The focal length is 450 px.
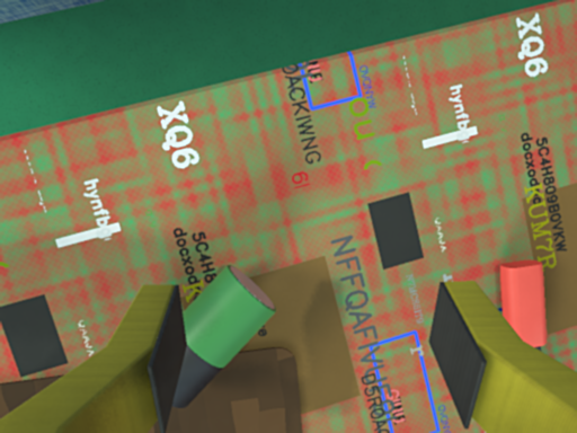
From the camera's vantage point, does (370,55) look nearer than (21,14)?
Yes

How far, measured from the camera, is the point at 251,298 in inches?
6.41

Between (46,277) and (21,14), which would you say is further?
(21,14)

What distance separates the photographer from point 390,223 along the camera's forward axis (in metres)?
0.20

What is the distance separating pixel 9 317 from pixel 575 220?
0.802ft

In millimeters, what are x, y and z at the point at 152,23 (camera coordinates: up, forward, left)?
(375, 880, 263)

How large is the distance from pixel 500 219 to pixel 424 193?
3.8cm

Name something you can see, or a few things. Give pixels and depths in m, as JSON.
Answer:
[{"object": "battery", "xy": [219, 329], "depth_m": 0.162}, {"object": "USB stick", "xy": [524, 300], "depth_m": 0.196}]

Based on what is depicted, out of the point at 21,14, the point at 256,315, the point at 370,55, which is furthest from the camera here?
the point at 21,14

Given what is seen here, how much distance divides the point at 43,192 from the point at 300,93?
10.8 cm

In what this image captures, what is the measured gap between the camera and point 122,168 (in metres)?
0.18

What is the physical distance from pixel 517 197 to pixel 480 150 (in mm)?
28

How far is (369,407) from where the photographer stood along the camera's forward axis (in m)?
0.20

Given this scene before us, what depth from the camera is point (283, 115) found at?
0.18 metres

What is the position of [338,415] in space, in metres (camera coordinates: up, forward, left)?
(-0.088, 0.201, -0.022)

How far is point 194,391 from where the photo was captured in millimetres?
167

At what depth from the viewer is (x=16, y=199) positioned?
17.5 cm

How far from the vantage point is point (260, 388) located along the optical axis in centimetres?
19.4
